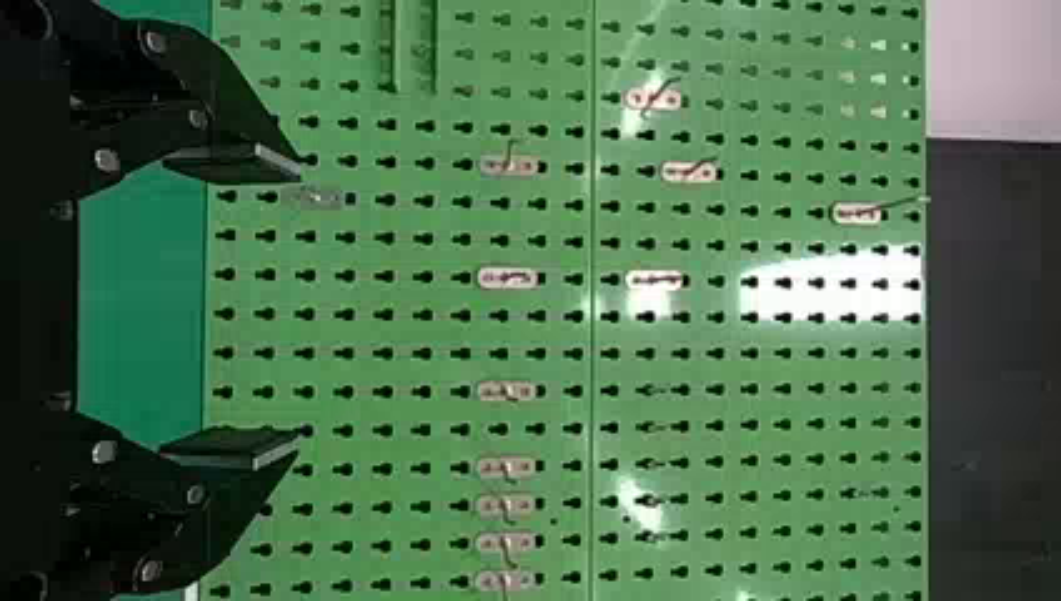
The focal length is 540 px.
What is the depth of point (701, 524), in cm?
72.4
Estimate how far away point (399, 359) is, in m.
0.69
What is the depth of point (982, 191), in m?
1.54
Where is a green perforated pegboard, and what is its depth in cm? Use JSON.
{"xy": [709, 341], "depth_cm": 73.2}
